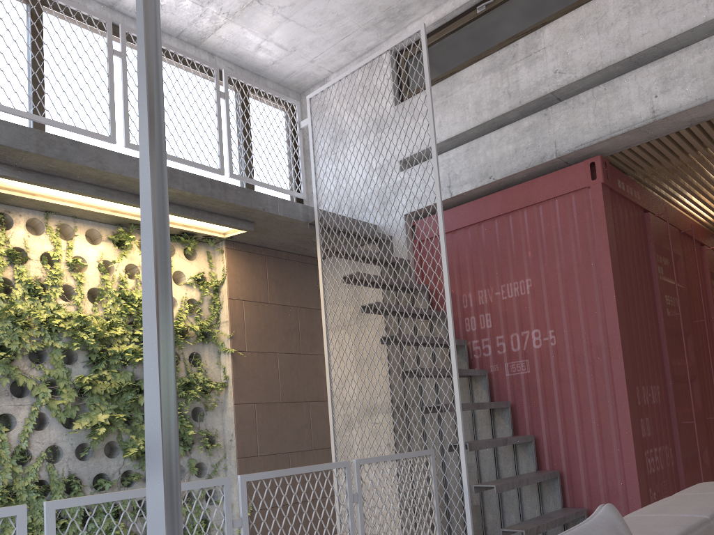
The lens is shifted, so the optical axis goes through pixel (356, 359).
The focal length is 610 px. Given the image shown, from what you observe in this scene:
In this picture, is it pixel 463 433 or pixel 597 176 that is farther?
pixel 597 176

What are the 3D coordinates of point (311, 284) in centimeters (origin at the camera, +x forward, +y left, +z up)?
(663, 50, 81)

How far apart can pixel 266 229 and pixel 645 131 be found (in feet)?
10.6

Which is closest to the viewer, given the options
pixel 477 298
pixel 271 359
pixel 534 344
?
pixel 534 344

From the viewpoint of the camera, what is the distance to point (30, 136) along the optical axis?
3.87 m

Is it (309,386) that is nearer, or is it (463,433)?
(463,433)

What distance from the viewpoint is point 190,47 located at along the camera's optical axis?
6.09 meters

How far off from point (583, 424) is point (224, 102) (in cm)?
393

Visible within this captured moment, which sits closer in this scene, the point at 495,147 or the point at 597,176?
the point at 597,176

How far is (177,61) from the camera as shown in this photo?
19.6 ft

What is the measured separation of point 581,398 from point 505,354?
0.78 meters

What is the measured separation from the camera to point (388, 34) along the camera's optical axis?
6.19 metres

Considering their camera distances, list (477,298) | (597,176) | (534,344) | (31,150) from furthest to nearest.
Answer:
1. (477,298)
2. (534,344)
3. (597,176)
4. (31,150)

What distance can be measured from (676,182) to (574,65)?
169cm

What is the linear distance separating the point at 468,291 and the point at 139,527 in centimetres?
353

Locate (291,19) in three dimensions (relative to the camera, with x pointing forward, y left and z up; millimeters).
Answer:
(5847, 630, 3258)

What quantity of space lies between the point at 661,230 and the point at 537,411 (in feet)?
7.30

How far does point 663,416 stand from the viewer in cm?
524

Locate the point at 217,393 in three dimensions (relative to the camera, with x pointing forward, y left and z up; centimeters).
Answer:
(580, 132, -33)

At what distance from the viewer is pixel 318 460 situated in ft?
20.9

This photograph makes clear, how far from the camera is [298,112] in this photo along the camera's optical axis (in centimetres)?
566

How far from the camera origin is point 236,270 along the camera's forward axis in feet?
19.4

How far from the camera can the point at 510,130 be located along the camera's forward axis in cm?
526
